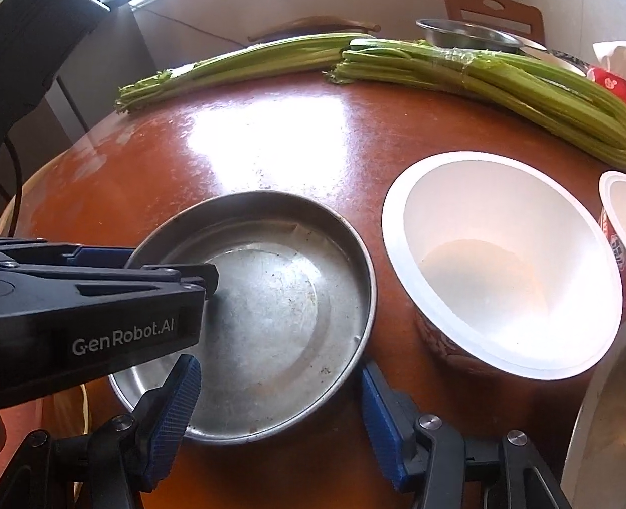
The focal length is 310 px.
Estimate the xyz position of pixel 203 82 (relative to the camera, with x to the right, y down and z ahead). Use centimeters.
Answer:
(-15.3, -25.9, 38.6)

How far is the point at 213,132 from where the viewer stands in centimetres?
29.0

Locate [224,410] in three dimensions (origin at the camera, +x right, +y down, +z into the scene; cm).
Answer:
(-3.6, 6.5, 11.3)

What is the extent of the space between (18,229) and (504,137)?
56.0 centimetres

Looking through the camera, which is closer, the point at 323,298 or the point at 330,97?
the point at 323,298

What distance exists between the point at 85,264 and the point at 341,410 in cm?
14.1

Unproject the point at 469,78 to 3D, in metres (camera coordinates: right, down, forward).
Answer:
(0.168, -0.187, 0.257)

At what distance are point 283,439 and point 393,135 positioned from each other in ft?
0.77

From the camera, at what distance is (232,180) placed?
0.744ft

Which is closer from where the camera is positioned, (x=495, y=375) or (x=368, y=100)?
(x=495, y=375)

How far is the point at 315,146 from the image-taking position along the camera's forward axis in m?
0.24

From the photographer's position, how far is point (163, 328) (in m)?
0.07

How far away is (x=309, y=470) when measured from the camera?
101 mm

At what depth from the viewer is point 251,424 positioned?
109mm

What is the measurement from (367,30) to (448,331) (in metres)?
1.16

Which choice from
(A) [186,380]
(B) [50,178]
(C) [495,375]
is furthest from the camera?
(B) [50,178]

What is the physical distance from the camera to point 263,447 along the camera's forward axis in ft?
0.36

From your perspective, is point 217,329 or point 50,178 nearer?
point 217,329

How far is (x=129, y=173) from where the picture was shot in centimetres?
26.9

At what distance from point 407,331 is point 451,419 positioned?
1.82 inches

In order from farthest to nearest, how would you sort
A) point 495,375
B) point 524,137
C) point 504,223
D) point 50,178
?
point 50,178 → point 524,137 → point 504,223 → point 495,375

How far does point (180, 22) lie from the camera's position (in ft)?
2.92

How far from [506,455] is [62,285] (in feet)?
0.39
